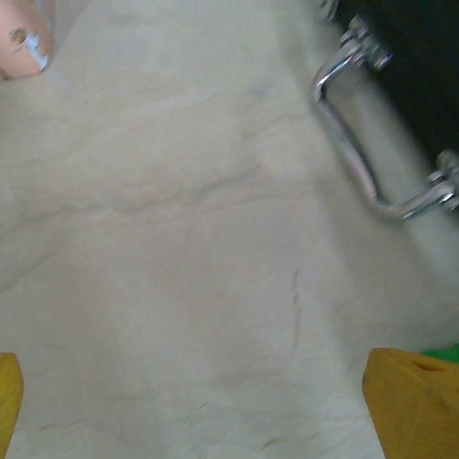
- Relative to the gripper, where exactly is the curved chrome handle located at (350,54): left/right, above/below, ahead/behind? A rough figure will do. Answer in a sentence.
- I can touch the curved chrome handle located at (350,54) with my fingertips by moving 92 mm right, 69 mm up and 169 mm forward.
